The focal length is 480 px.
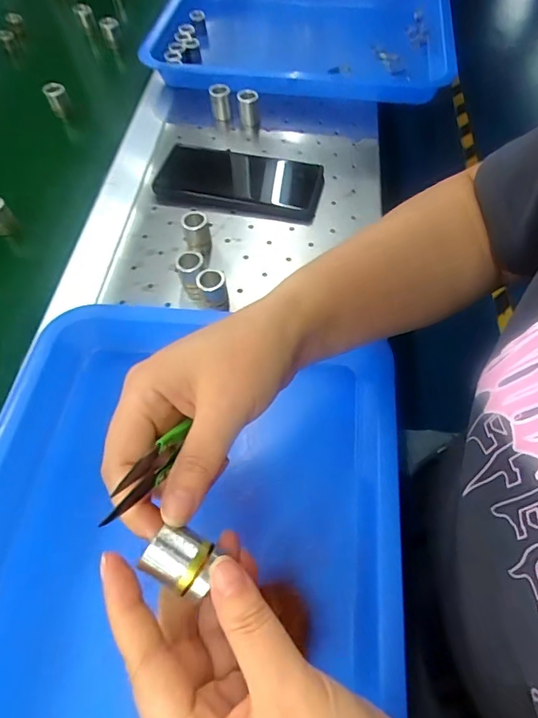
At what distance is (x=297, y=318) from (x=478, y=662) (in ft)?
0.688

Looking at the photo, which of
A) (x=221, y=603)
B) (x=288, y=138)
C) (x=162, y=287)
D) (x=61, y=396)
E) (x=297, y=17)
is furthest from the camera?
(x=297, y=17)

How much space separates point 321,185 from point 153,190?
6.73 inches

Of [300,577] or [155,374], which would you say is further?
[300,577]

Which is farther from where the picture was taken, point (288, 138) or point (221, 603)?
point (288, 138)

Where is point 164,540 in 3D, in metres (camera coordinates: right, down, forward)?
(-0.041, 0.073, 0.201)

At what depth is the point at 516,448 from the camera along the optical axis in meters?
0.220

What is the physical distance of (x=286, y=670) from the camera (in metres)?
0.173

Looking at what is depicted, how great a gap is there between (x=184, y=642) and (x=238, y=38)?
79.7cm

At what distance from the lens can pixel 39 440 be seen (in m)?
0.347

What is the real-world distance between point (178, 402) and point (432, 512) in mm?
200

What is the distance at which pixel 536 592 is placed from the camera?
20.0 cm

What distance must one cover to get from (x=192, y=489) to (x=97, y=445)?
0.177 metres

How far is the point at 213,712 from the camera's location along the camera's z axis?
0.180 metres

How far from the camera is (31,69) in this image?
0.766 meters

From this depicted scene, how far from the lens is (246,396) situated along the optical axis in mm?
217

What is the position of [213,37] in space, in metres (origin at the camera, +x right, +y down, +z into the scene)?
(-0.083, -0.483, 0.716)

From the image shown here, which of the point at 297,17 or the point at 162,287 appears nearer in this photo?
the point at 162,287

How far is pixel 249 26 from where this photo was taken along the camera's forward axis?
733mm

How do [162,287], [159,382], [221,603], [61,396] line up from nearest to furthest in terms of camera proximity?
[221,603]
[159,382]
[61,396]
[162,287]

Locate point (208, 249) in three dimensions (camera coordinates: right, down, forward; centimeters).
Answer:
(-5.5, -10.2, 45.0)

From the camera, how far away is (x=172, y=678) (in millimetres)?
181
